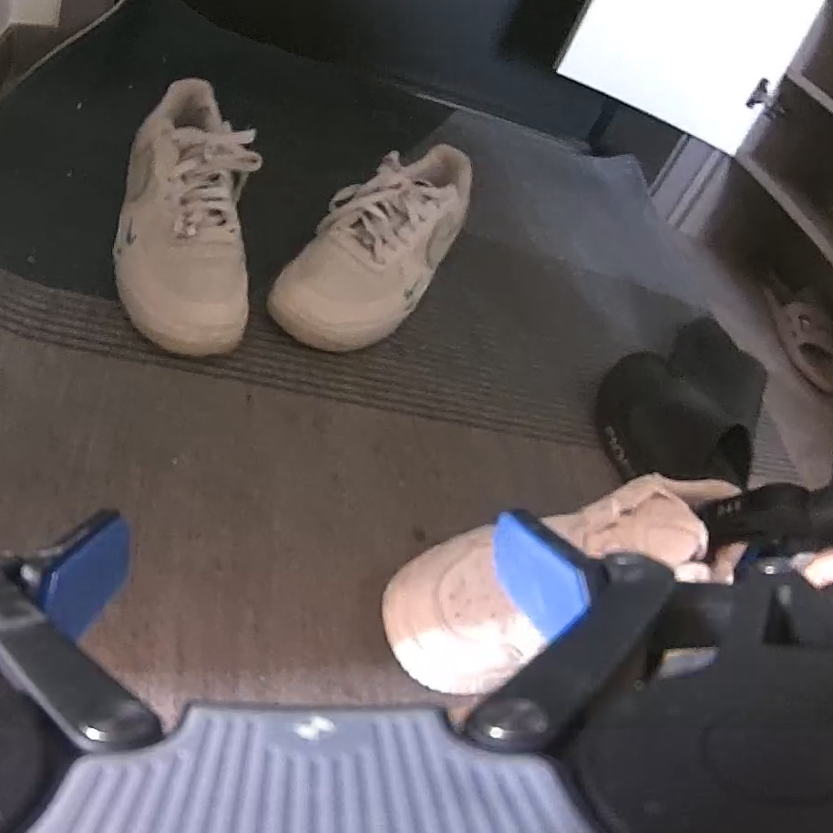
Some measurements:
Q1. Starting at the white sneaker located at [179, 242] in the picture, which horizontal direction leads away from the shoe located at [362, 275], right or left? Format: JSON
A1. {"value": "left"}

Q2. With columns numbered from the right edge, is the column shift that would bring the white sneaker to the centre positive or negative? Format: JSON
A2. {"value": "negative"}

